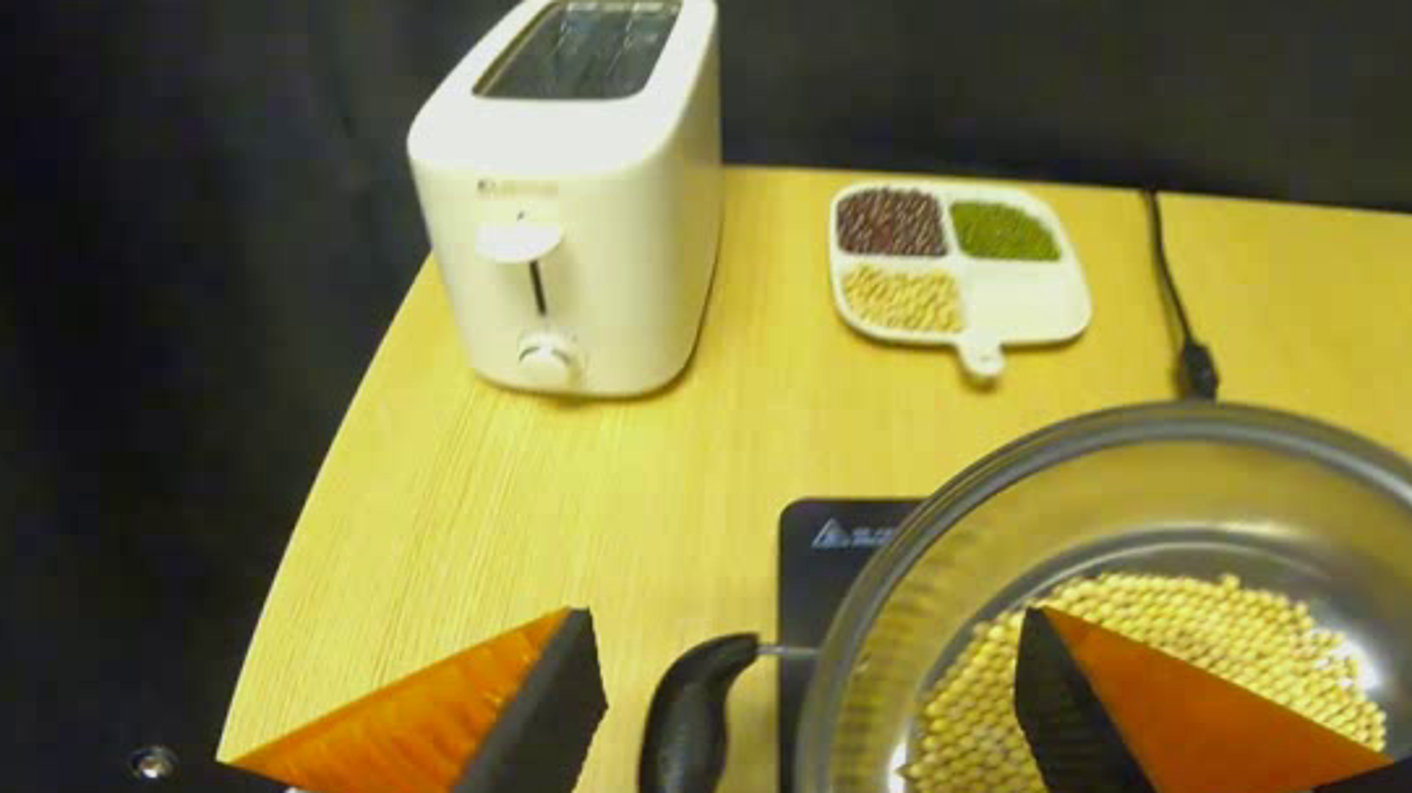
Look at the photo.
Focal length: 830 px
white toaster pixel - <570, 191>
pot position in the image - <1201, 577>
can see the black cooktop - Yes.
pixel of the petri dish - Can't see any petri dish.
